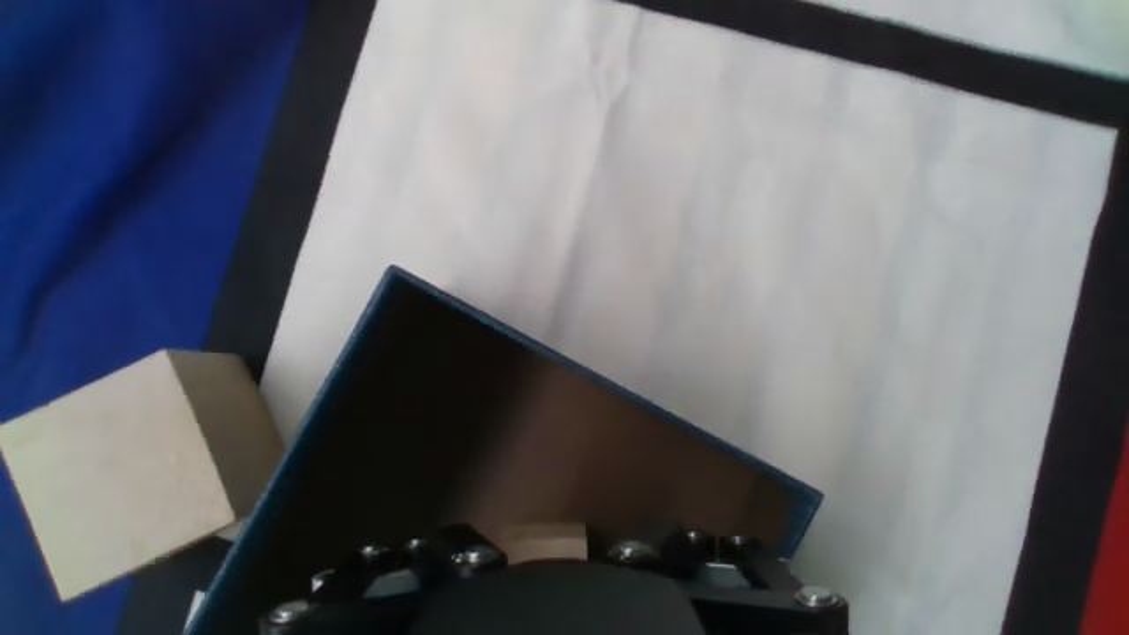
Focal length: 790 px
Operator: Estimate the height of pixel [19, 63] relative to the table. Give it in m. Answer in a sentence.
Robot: Measured up from the table, pixel [19, 63] is at 0.017 m.
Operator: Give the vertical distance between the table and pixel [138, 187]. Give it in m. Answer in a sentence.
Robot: Pixel [138, 187] is 0.000 m above the table.
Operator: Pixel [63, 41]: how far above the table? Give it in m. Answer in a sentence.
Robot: Measured up from the table, pixel [63, 41] is at 0.016 m.
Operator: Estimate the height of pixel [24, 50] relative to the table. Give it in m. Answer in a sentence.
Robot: Measured up from the table, pixel [24, 50] is at 0.018 m.
